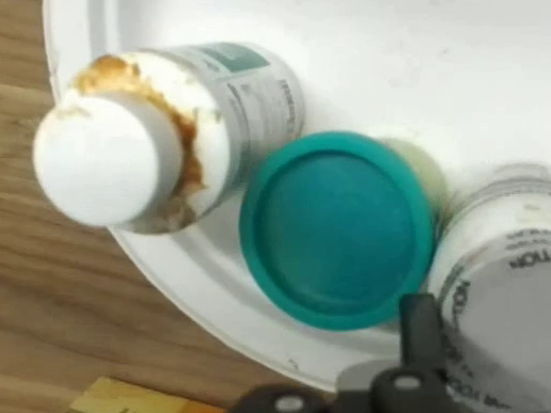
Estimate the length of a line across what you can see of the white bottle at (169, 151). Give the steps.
Physical size ≈ 4.0 cm
Endpoints: (160, 49), (177, 230)
Apparent size = √((177 − 160)² + (230 − 49)²) = 182 px
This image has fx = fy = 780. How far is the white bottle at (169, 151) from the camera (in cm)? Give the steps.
Distance from the camera = focal length × physical size / apparent size = 780 × 4.0 / 182 = 17.1 cm
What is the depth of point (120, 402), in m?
0.266
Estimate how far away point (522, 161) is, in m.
0.242
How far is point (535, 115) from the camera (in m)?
0.238
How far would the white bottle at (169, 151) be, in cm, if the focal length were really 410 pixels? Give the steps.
Distance from the camera = focal length × physical size / apparent size = 410 × 4.0 / 182 = 9.0 cm
